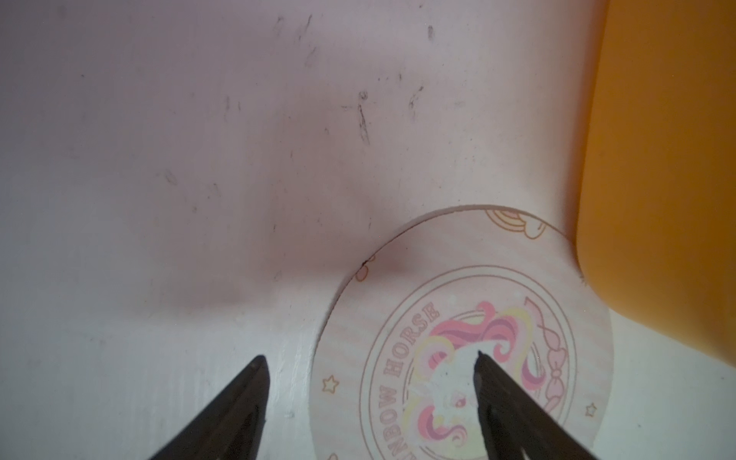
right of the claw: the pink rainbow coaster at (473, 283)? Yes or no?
Yes
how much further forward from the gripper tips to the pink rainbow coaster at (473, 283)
Approximately 4.6 cm
